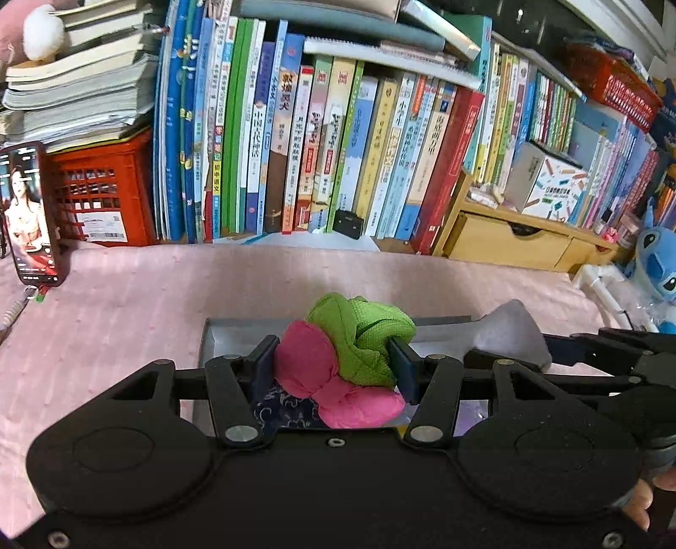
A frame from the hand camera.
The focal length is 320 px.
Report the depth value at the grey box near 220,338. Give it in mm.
Somewhere near 239 millimeters.

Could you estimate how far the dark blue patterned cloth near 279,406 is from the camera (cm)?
Maybe 16.9 centimeters.

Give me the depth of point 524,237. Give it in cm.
I'd say 39.9 centimeters.

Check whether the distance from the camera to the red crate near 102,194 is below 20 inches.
yes

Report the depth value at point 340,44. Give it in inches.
Close to 9.9 inches.

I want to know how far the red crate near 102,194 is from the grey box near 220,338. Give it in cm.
I get 21.0 centimeters.

